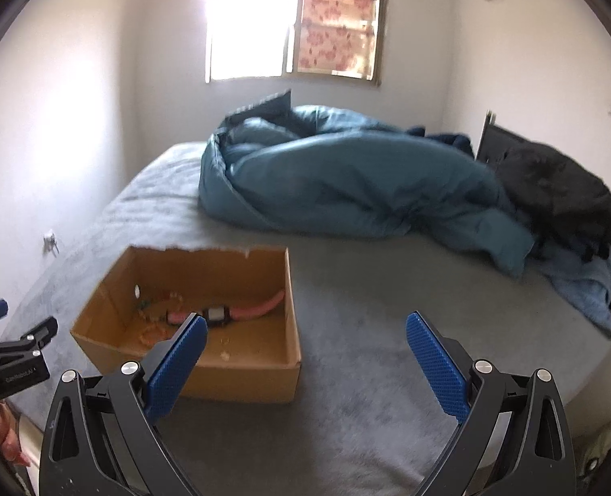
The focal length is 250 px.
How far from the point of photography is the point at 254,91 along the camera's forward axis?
162.1cm

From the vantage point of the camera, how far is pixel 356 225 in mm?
659

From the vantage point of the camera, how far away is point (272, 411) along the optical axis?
278 mm

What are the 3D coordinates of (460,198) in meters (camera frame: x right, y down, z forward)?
(0.482, -0.156, 0.656)

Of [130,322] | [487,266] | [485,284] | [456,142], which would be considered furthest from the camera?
[456,142]

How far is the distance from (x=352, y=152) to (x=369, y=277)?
30.1 cm

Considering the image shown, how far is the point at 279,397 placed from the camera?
0.270 metres

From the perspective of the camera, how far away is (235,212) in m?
0.654

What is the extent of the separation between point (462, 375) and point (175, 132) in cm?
226.3

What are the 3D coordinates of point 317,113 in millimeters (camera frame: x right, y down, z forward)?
(43, -479, 794)

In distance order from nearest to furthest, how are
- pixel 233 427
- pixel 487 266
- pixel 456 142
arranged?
pixel 233 427 < pixel 487 266 < pixel 456 142

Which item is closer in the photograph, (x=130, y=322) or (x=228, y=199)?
(x=130, y=322)

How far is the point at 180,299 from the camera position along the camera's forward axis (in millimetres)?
423

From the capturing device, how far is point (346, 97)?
1.679 metres

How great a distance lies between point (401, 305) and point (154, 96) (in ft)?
7.444

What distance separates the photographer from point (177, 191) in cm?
81.3

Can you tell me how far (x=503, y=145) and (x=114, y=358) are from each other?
182.2 centimetres

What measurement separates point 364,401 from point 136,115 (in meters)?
2.416

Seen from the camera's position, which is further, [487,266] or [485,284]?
[487,266]

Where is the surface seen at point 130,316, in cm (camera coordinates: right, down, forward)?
(-32.3, 12.6, 36.6)

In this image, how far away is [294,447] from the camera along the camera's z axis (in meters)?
0.234

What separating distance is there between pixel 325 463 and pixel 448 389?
10.12 inches
